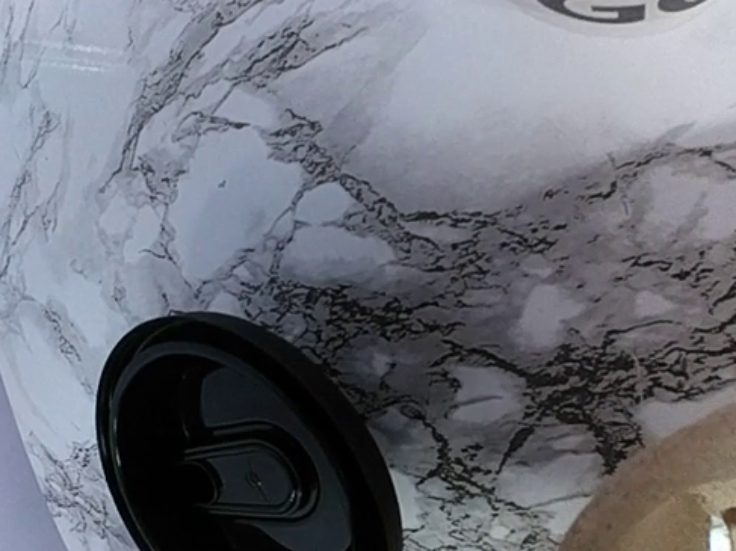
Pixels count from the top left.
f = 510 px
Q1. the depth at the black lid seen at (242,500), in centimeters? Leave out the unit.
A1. 12.3

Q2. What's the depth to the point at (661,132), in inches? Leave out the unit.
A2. 3.4

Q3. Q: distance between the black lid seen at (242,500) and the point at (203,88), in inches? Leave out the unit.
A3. 4.8

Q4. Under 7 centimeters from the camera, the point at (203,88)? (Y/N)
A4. N.

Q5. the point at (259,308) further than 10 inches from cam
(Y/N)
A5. N.

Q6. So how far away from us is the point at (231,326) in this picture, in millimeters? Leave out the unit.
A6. 98

